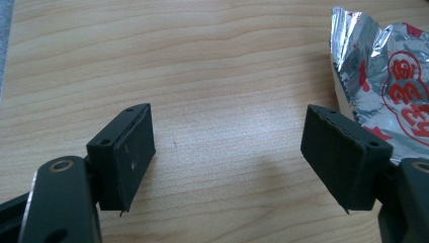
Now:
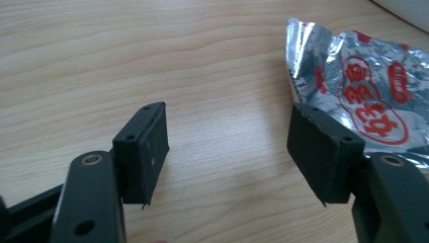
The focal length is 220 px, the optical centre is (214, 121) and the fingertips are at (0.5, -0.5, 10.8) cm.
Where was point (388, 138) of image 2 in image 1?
out of view
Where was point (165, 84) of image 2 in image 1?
[196, 74]
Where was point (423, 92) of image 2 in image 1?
out of view
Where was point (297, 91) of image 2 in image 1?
[344, 87]
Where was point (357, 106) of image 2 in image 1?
[403, 107]
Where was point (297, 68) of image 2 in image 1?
[341, 62]
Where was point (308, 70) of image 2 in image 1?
[352, 65]
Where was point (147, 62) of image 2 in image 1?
[176, 50]
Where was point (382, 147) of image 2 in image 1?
out of view
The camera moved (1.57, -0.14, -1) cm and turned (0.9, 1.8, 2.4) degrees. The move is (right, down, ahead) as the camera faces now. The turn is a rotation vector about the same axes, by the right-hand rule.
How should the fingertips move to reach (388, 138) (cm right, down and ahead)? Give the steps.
Same point in image 1: out of view, so can't triangulate
Estimated depth ≈ 14.4 cm
Right of the camera = (x − centre x) × depth / focal length = (388 − 214) × 14.4 / 220 = 11.4 cm
Down from the camera = (y − centre y) × depth / focal length = (138 − 121) × 14.4 / 220 = 1.1 cm
Offset = (right, down, depth) − fingertips = (11.4, 1.1, 14.4) − (0.5, -0.5, 10.8) = (10.9, 1.6, 3.6) cm
Between the fingers? no
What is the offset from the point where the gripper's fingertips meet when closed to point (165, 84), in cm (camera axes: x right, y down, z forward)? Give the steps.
Same point in image 1: (196, 74)
Lens distortion: small
Corrected for the turn = (196, 74) rotated by (-0.9, -1.8, -2.4) degrees = (187, 78)
Shift in x = 187 − 165 = 22 px
Pixels from centre = 187 − 214 = -27 px
Depth = (focal length × move right − pixels from centre × move ahead) / shift = (220 × 1.57 − (-27) × (-1)) / 22 = (345.4 − 27) / 22 = 318.4 / 22 = 14.5 cm
Right of the camera = (x − centre x) × depth / focal length = (165 − 214) × 14.5 / 220 = -3.2 cm
Down from the camera = (y − centre y) × depth / focal length = (84 − 121) × 14.5 / 220 = -2.4 cm
Offset = (right, down, depth) − fingertips = (-3.2, -2.4, 14.5) − (0.5, -0.5, 10.8) = (-3.7, -1.9, 3.7) cm
Between the fingers? no
